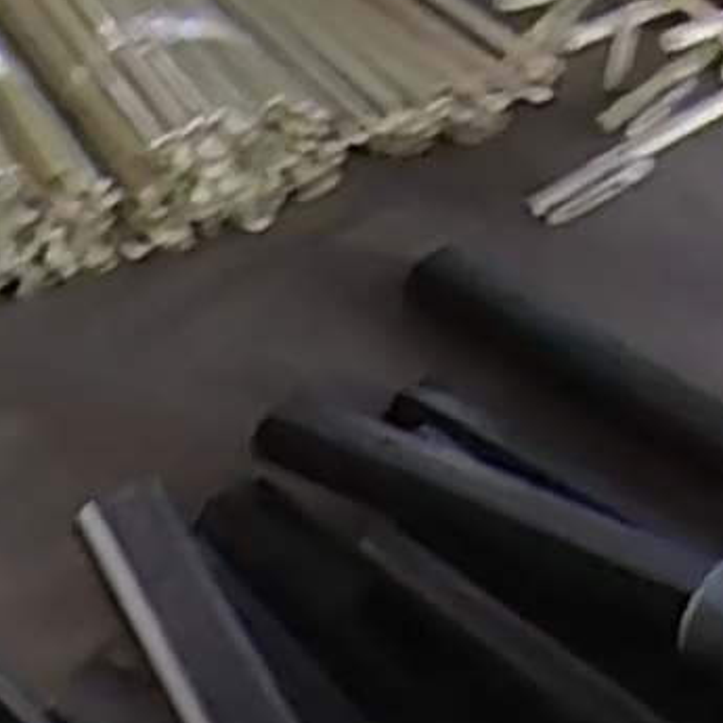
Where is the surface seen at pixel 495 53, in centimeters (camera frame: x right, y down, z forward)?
(9.4, -21.6, 105.1)

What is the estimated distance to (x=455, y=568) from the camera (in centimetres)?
69.5

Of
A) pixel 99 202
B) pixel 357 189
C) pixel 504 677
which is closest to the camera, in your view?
pixel 504 677

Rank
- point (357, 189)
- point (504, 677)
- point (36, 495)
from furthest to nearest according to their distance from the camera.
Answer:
point (357, 189), point (36, 495), point (504, 677)

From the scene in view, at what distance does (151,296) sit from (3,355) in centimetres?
10.1

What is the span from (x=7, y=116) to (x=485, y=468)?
37.9 cm

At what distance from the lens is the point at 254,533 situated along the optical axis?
76.9cm

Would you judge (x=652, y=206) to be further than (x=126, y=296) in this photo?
Yes

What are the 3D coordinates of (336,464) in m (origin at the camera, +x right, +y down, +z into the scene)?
(-0.013, 0.051, 0.746)

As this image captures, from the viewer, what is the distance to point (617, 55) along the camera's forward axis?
1.046 m

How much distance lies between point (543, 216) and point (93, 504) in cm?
40.4

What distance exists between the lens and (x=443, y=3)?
109.7 centimetres

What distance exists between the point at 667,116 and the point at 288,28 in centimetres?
26.3

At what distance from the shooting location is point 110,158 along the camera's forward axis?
2.935ft

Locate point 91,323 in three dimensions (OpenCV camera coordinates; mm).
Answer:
(-160, -22, 877)

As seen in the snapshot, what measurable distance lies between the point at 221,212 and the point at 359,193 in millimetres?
100

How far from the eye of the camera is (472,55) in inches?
40.71

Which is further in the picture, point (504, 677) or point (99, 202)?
point (99, 202)

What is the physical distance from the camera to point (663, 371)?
2.819 ft

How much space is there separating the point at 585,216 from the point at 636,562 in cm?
35.1

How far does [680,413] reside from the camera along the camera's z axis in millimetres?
834

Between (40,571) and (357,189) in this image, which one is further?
(357,189)

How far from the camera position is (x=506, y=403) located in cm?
83.7
